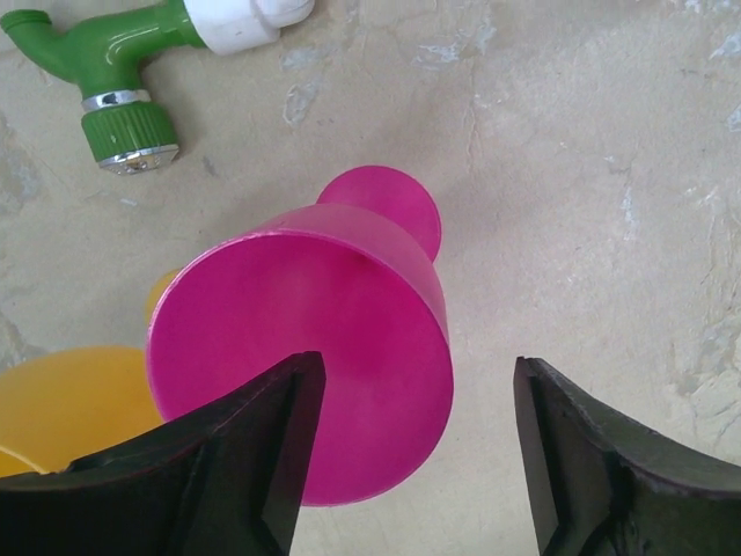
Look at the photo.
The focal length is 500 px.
If a left-to-right scan line sweeps across the photo, does it pass the gripper after or before the green fitting @ (x=94, y=55)?
[A] before [B] after
B
From the wrist camera's view, if the gripper slides left, is it moving toward or away from the green fitting @ (x=94, y=55)?
[A] toward [B] away from
A
From the camera's view, which side of the gripper, right or left, is the same side the yellow cup @ (x=66, y=405) is on?
[A] left [B] right
A
Which side of centre would the yellow cup @ (x=66, y=405) appear on in a copy of this photo wrongly mirrored left-to-right twice, right or left?
[A] right [B] left
B
